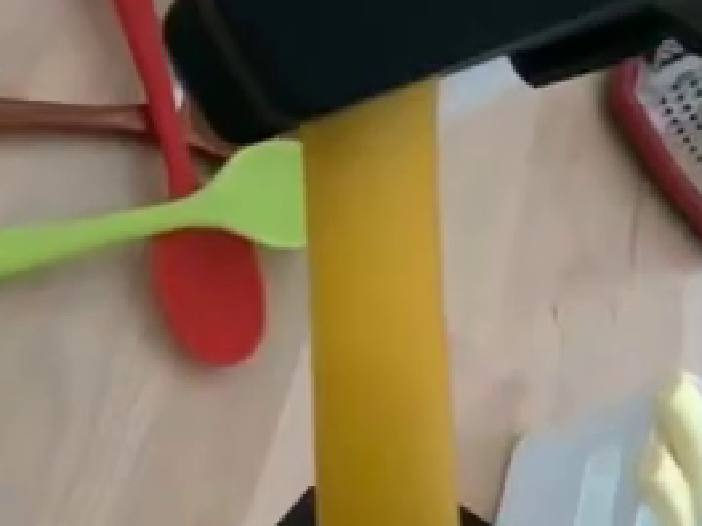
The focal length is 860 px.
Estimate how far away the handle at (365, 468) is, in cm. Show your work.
True size: about 1.3 cm
Edges: (317, 471), (455, 464)
Size in the image = sqrt((455 - 317)^2 + (471 - 464)^2) = 138 px
Depth = focal length * true size / size in the image = 860 * 1.3 / 138 = 8.1 cm
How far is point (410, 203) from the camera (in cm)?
7.5
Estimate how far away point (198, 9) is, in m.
0.065
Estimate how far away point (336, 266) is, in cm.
7.8
